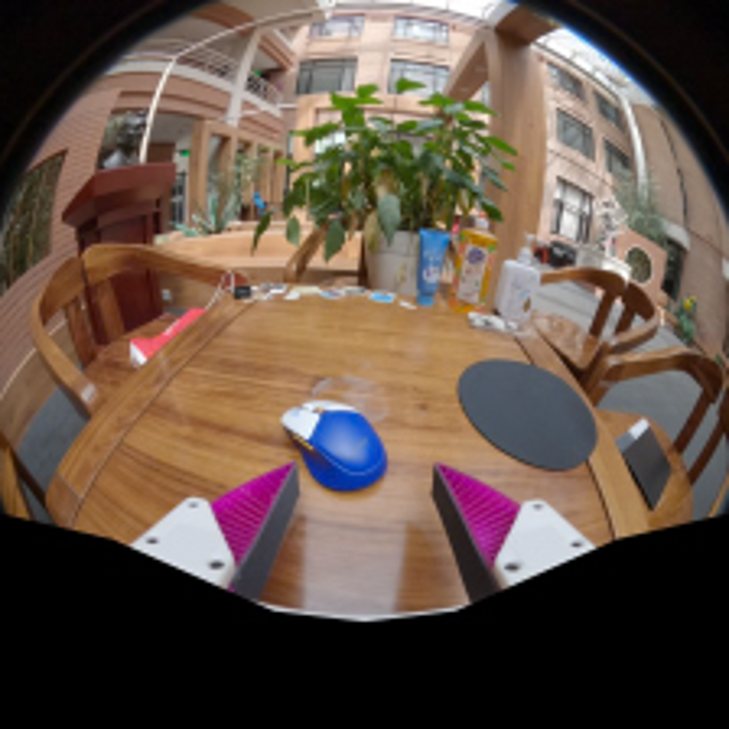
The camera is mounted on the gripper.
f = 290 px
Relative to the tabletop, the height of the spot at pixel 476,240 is one hundred fifty-four millimetres.
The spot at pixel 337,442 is thirty-six millimetres above the tabletop.
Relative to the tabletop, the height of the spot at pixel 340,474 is nineteen millimetres.
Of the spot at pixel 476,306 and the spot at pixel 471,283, the spot at pixel 476,306 is lower.
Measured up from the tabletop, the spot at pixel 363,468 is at twenty-three millimetres.
